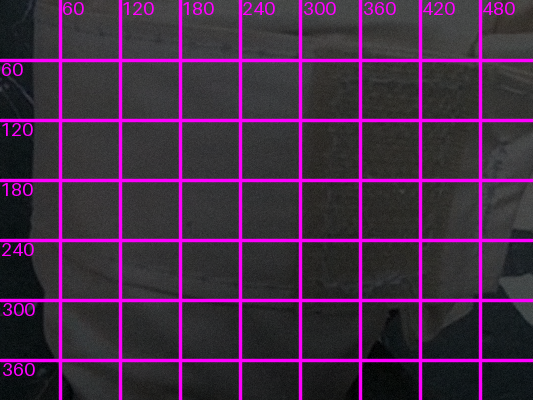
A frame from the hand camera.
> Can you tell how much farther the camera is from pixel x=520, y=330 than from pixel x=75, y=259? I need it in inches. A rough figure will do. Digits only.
2
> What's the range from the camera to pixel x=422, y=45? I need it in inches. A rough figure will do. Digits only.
4
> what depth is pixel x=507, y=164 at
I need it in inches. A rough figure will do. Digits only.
4
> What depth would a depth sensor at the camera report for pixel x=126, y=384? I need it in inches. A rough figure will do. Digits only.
4
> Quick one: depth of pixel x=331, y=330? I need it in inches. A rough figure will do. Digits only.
4
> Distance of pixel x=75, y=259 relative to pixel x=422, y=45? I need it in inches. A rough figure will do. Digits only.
2
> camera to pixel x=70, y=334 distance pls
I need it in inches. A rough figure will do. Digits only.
4
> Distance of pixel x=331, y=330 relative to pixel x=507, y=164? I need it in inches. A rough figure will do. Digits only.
1
